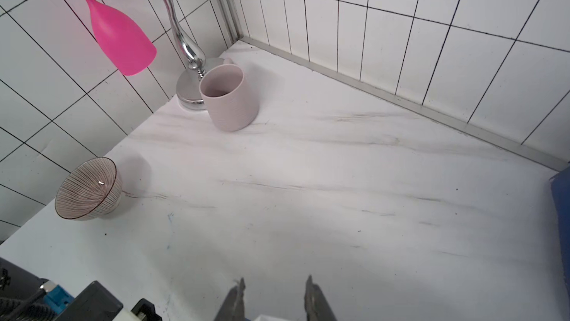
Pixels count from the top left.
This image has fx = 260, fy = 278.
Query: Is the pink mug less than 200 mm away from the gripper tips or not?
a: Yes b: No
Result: b: No
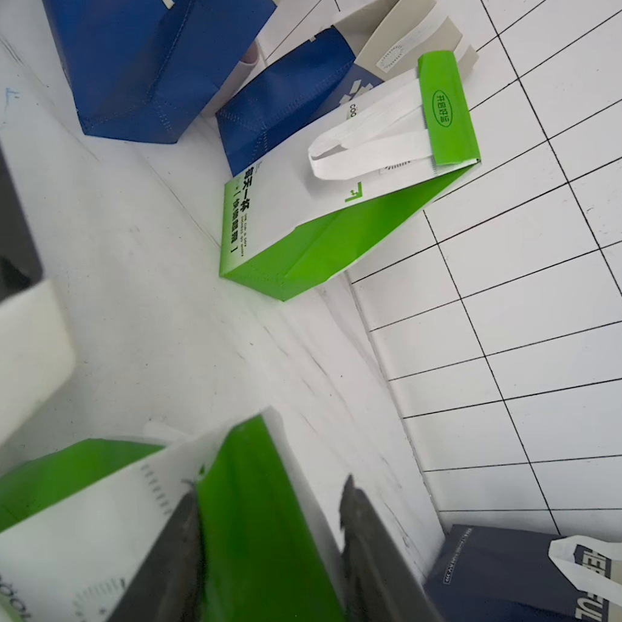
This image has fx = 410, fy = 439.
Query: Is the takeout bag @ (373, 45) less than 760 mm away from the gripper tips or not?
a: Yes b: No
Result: a: Yes
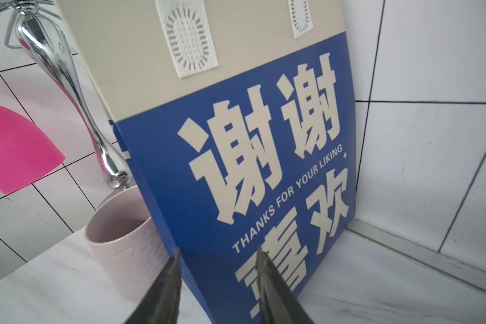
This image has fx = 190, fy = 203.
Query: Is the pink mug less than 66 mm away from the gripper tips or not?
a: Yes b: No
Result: b: No
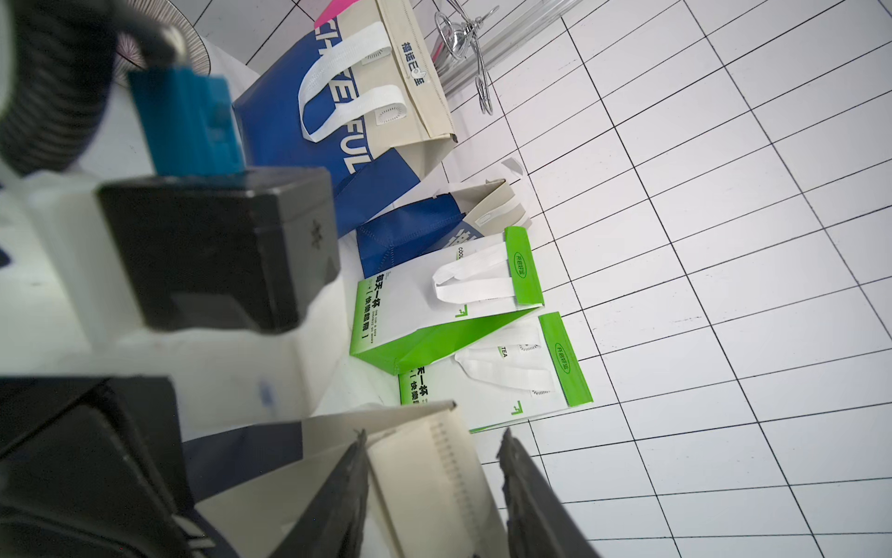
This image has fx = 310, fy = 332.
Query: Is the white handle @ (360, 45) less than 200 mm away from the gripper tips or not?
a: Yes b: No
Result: b: No
